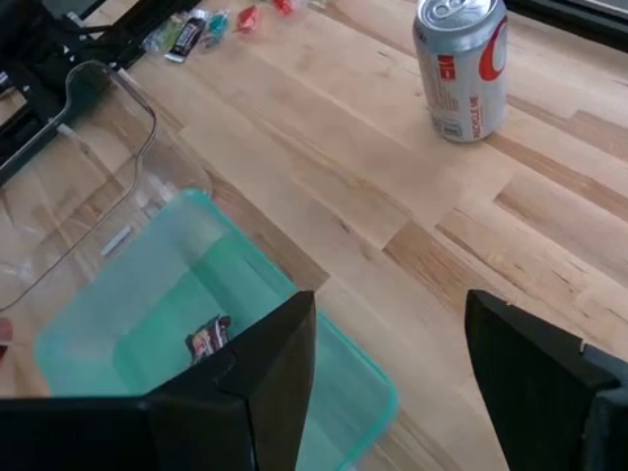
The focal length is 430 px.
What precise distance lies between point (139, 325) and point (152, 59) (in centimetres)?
37.6

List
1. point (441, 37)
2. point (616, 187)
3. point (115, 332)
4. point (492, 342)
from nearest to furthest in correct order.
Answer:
point (492, 342)
point (441, 37)
point (616, 187)
point (115, 332)

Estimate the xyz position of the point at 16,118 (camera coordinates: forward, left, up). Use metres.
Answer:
(0.620, 0.404, 0.160)

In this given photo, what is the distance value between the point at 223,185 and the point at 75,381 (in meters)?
0.220

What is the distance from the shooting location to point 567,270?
298 mm

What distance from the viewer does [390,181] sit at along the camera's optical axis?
0.385 meters

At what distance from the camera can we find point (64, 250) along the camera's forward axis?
50.5cm

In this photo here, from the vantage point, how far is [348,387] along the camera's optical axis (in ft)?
1.066

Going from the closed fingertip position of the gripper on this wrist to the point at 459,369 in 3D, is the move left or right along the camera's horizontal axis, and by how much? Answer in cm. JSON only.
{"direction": "right", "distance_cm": 8.5}

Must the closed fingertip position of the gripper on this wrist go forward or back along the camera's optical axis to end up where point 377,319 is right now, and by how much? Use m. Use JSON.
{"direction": "forward", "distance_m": 0.231}

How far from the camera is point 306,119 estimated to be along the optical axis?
0.453 m

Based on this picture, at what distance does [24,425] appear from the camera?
3.8 cm

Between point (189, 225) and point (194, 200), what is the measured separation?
0.029 m

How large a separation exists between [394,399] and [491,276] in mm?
119

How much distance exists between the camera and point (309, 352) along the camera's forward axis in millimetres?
95

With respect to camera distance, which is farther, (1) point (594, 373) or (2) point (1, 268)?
(2) point (1, 268)

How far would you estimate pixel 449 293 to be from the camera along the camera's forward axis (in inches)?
12.76

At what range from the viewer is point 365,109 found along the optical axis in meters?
0.430

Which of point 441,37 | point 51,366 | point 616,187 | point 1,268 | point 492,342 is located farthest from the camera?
point 1,268

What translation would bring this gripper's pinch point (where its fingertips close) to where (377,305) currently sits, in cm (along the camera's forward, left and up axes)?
(23.5, -3.1, -3.8)

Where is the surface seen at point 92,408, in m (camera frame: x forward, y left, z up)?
(0.037, 0.018, -0.014)

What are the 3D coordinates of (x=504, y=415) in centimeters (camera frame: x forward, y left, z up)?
(8.1, -3.8, -3.6)

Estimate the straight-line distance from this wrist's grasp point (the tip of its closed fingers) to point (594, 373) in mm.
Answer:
52

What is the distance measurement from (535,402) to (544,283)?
0.877 feet

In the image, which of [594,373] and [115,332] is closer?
[594,373]

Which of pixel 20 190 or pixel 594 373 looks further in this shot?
pixel 20 190

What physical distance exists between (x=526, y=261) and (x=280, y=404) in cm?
29.2
